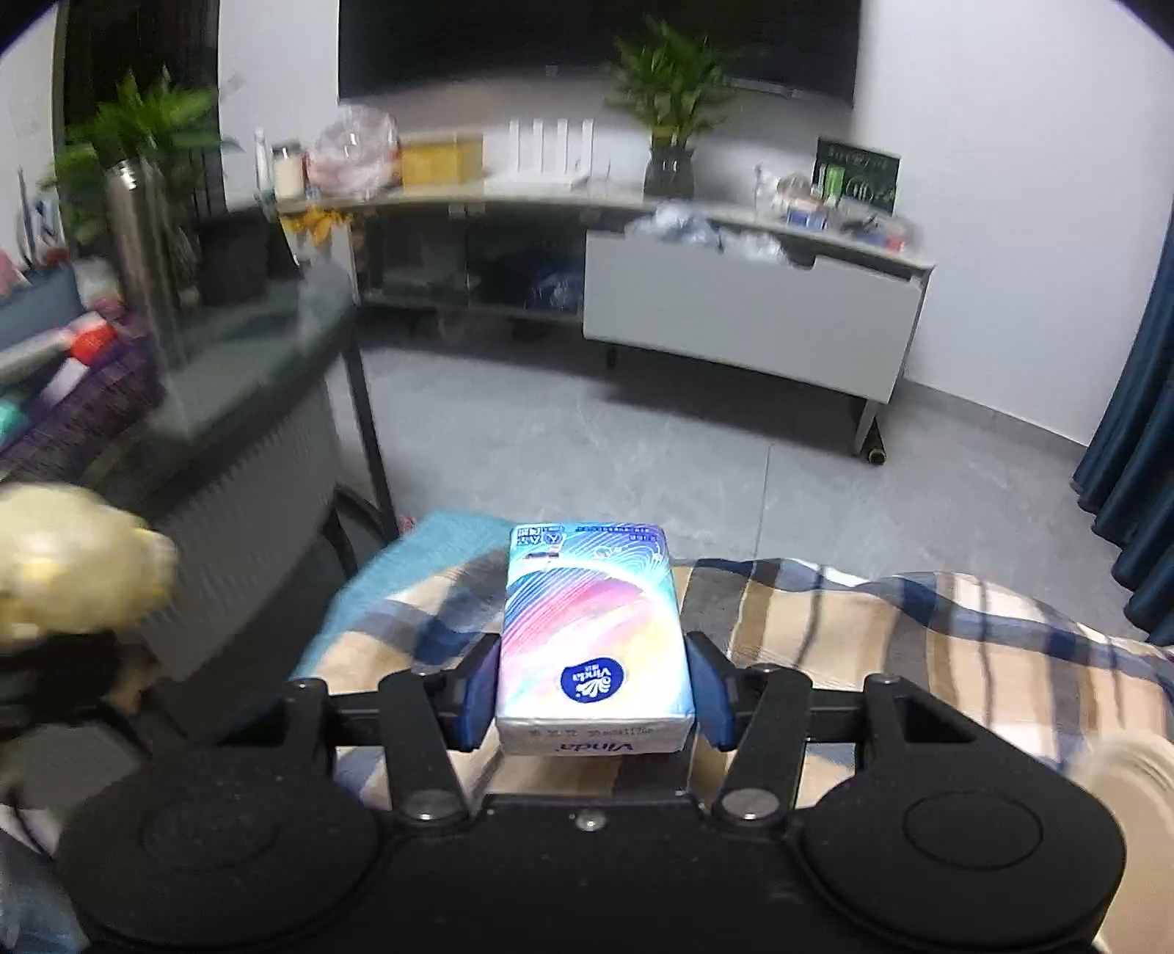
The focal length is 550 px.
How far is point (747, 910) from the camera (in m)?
0.040
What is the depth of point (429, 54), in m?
0.966
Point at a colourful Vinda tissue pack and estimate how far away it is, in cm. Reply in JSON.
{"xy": [593, 677], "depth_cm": 12.1}
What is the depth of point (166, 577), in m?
0.084
